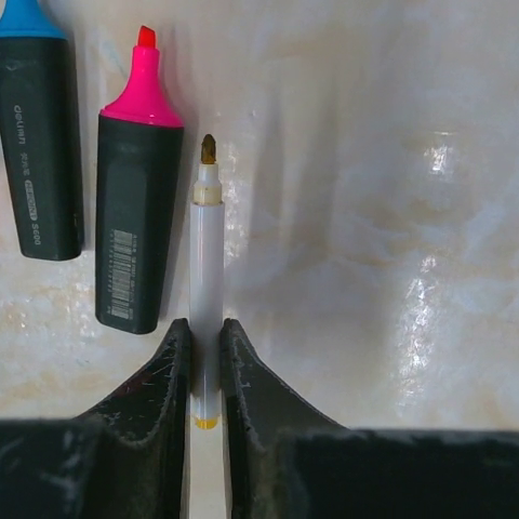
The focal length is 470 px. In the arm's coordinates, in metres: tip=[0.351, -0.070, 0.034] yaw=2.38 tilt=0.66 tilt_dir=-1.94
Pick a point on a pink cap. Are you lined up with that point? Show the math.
Pink cap: pixel (141, 107)
Spot straight below the gripper: (226, 307)
Error right in the picture ≈ -0.023 m
Error up in the picture ≈ 0.066 m
Picture right, in the arm's axes = (cos(yaw), sin(yaw)) = (cos(2.38), sin(2.38)) = (-0.724, 0.690)
Picture up, in the arm's axes = (-sin(yaw), cos(yaw)) = (-0.690, -0.724)
Move = error right · picture right + error up · picture up = -0.023 · (-0.724, 0.690) + 0.066 · (-0.690, -0.724) = (-0.029, -0.064) m
Target = tip + move = (0.351, -0.070) + (-0.029, -0.064) = (0.322, -0.134) m
Distance to move = √((-0.029)² + (-0.064)²) = 0.070 m
Lined up (within 0.02 m)? 0.070 ≥ 0.02, so no
